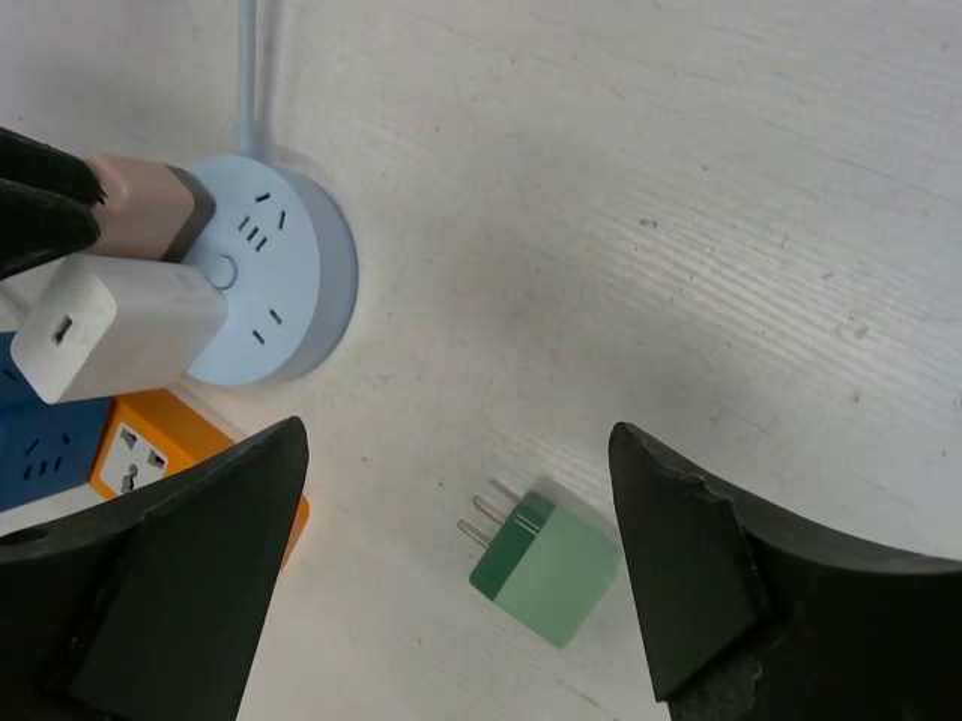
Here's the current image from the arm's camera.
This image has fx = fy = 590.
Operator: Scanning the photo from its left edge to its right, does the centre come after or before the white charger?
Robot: after
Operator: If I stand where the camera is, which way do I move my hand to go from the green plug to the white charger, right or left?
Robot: left
